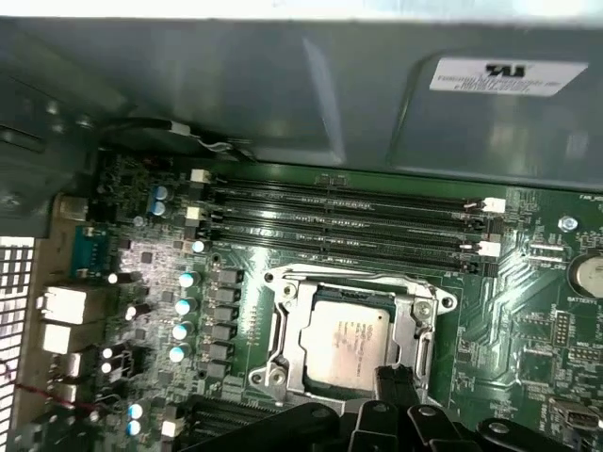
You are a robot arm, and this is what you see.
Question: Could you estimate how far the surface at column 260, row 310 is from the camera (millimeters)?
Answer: 206

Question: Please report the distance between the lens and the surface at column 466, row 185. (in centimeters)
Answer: 18.8

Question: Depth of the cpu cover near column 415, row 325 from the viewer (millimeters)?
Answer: 184

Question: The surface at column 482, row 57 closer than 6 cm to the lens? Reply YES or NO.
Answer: NO

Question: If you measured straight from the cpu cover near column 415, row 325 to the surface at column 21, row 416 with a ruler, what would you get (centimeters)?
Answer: 20.9

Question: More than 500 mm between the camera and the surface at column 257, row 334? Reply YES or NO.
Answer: NO

